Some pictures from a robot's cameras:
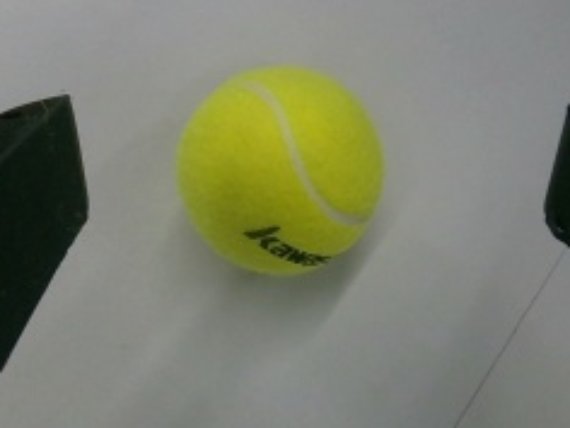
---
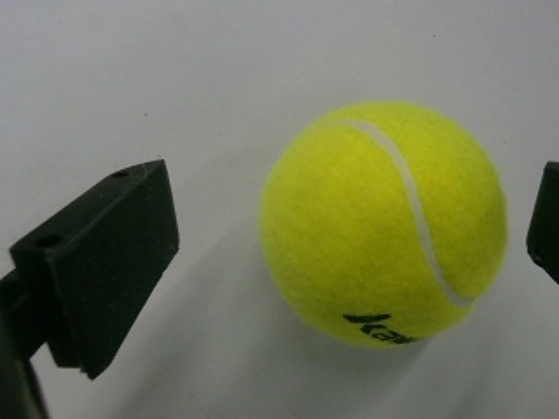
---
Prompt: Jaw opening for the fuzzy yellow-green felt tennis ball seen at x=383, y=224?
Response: around 5.7 centimetres

